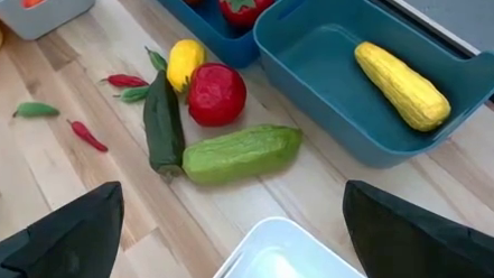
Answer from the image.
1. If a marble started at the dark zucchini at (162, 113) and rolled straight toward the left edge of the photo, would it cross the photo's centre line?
No.
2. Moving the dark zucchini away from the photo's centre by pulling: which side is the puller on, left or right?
Left.
